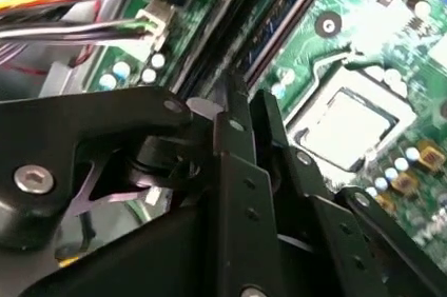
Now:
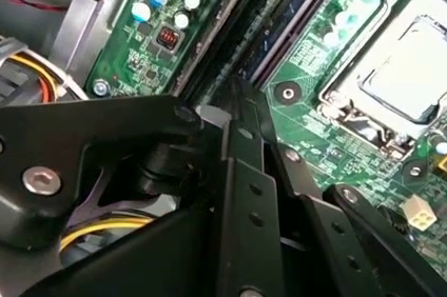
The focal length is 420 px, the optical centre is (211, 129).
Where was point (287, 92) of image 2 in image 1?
hidden
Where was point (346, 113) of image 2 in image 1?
hidden
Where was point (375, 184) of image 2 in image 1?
hidden
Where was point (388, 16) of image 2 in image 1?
[318, 85]
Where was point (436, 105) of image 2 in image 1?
[363, 159]
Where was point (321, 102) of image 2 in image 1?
hidden
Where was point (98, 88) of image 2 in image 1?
hidden
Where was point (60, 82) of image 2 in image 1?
hidden
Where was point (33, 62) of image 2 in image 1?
hidden
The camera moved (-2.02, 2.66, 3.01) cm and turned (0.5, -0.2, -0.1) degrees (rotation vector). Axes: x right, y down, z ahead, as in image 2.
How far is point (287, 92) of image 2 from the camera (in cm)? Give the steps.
In image 1: hidden, so can't triangulate
Estimated depth ≈ 18.8 cm
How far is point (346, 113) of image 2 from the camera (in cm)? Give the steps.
In image 1: hidden, so can't triangulate
Estimated depth ≈ 18.8 cm
